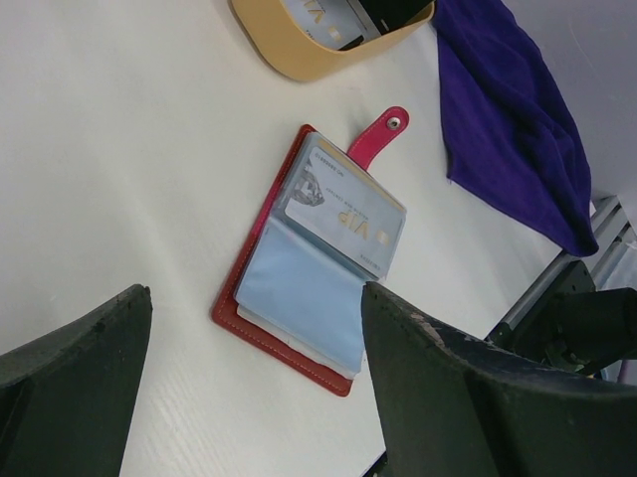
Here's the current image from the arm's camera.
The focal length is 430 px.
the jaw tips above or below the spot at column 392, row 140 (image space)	below
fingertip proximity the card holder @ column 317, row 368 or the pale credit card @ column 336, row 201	the card holder
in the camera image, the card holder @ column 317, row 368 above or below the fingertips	below
